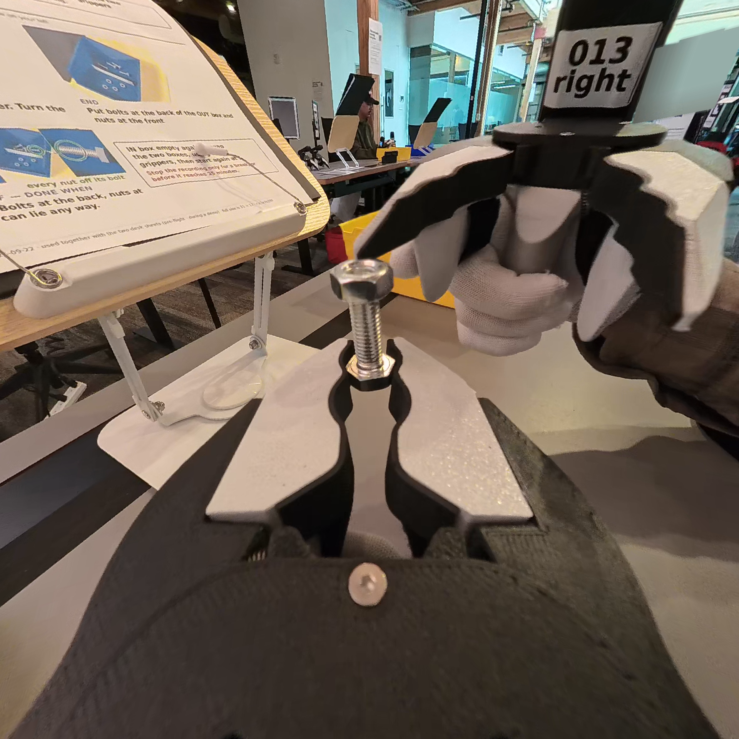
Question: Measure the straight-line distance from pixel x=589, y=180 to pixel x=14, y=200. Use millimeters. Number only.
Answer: 302

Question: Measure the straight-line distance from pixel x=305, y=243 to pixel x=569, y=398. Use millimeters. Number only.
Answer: 2545

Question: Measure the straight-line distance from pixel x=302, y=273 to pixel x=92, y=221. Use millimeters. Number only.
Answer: 2616

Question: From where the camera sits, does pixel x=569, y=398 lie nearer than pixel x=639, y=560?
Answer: no

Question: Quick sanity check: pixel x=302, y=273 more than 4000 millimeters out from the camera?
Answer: no

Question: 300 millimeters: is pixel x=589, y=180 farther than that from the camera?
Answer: no

